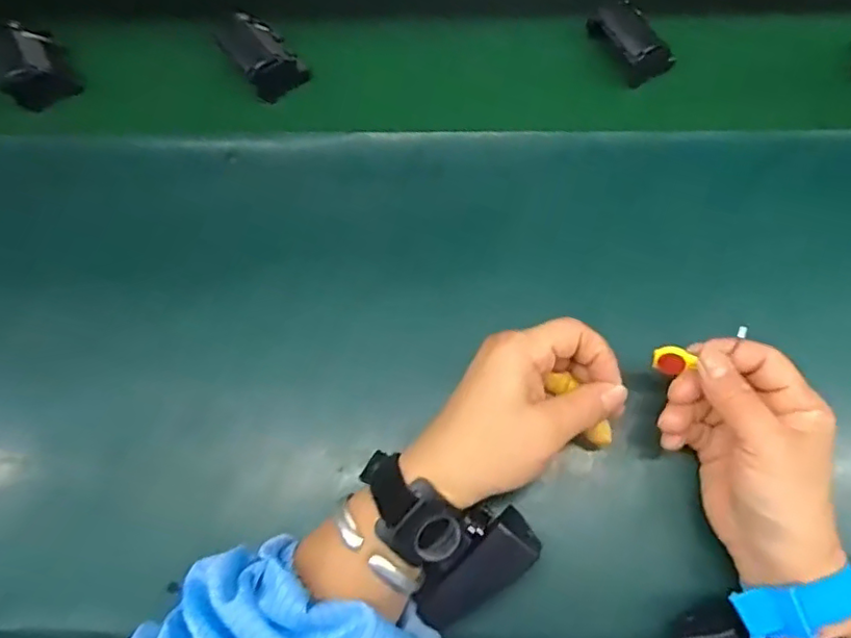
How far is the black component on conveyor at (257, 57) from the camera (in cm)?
49.7
